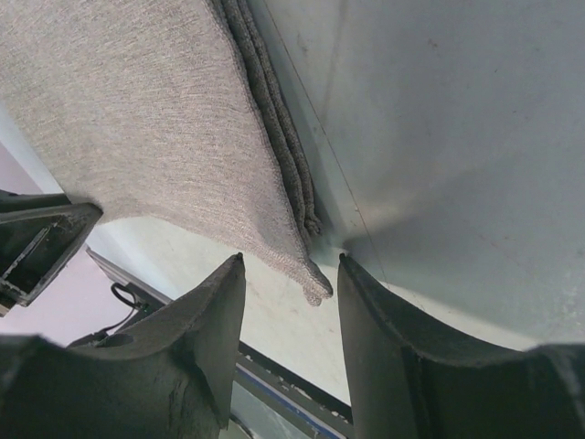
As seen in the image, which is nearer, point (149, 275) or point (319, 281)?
point (319, 281)

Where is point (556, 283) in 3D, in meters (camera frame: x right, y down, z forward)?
(0.062, 0.015, 0.091)

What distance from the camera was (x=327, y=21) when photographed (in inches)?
3.42

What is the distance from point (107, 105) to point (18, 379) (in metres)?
0.188

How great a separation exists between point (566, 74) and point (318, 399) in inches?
11.78

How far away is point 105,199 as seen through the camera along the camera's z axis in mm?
276

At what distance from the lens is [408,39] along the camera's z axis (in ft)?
0.254

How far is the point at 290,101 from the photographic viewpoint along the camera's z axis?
111 mm

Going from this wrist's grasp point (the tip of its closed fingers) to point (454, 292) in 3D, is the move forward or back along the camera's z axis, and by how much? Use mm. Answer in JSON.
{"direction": "back", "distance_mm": 31}

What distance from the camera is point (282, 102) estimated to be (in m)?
0.112

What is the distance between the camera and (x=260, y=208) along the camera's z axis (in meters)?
0.145

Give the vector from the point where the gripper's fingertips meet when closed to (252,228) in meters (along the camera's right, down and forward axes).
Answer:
(-0.016, -0.013, 0.012)

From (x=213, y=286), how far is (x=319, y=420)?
29.1 centimetres

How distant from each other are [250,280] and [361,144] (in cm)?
15.0

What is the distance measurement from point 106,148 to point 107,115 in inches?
1.32

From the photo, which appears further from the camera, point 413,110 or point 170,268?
point 170,268

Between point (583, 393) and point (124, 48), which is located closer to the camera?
point (583, 393)

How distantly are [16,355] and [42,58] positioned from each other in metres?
0.227

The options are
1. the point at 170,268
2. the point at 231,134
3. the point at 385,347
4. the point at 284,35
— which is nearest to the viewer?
the point at 385,347

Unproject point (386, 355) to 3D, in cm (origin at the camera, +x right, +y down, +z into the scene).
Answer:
(1.8, 2.5, 7.4)

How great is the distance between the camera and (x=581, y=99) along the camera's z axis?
0.211 feet

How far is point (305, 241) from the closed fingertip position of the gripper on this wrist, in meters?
0.013

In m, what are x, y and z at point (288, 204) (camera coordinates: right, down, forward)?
(-0.001, -0.005, 0.130)

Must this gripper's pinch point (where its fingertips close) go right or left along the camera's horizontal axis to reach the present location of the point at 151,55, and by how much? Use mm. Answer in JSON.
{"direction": "left", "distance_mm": 49}

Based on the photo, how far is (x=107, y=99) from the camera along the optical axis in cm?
18.9

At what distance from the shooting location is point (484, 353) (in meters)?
0.062

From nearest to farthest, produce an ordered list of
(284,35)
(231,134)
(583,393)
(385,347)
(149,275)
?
(583,393) < (385,347) < (284,35) < (231,134) < (149,275)
